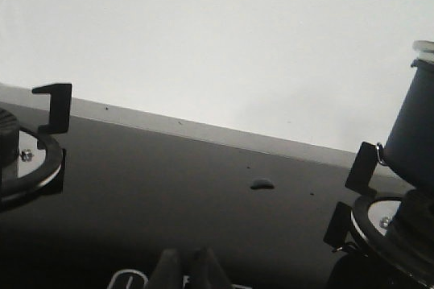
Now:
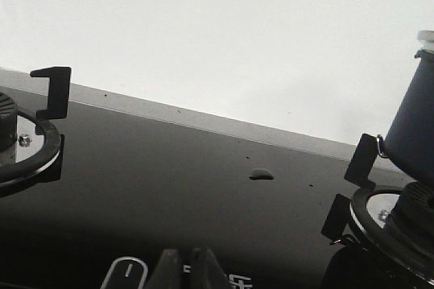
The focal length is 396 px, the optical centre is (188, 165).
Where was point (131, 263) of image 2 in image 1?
[132, 276]
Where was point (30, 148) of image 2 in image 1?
[32, 163]
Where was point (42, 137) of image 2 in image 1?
[44, 151]
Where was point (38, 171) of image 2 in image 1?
[40, 185]
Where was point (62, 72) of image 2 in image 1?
[63, 88]
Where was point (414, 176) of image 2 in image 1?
[414, 183]
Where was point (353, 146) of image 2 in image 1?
[353, 154]
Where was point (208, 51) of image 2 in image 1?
[207, 64]
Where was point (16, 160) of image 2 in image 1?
[18, 175]
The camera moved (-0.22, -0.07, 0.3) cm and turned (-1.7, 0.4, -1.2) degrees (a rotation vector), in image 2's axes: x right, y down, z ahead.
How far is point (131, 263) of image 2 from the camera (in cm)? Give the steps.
Match in image 1: (132, 276)
Lens distortion: small
With the camera's turn undone = (132, 276) rotated by (1.7, -0.4, 1.2) degrees = (127, 262)
Parallax in x = 127 - 131 = -4 px, too small to triangulate
Estimated depth ≈ 12.5 cm
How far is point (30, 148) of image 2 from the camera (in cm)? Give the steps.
Match in image 1: (32, 163)
Lens distortion: small
With the camera's turn undone = (32, 163) rotated by (1.7, -0.4, 1.2) degrees = (29, 148)
Parallax in x = 29 - 30 = -1 px, too small to triangulate
Estimated depth ≈ 33.6 cm
